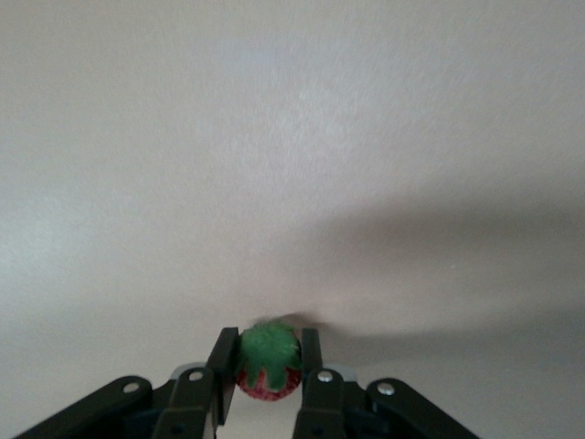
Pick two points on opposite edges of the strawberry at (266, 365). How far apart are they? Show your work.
Actual size ~ 3.2 cm
Opposite edges: (264, 321), (269, 401)
Size in the image = sqrt((269 - 264)**2 + (401 - 321)**2) = 80 px
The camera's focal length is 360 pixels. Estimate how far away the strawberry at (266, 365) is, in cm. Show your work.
Distance from the camera = focal length * actual size / size in the image = 360 * 3.2 / 80 = 14.4 cm
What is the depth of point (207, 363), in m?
0.129
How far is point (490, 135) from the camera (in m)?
0.138
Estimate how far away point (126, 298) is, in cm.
20.0
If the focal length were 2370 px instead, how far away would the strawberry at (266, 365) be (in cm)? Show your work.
Distance from the camera = focal length * actual size / size in the image = 2370 * 3.2 / 80 = 94.8 cm
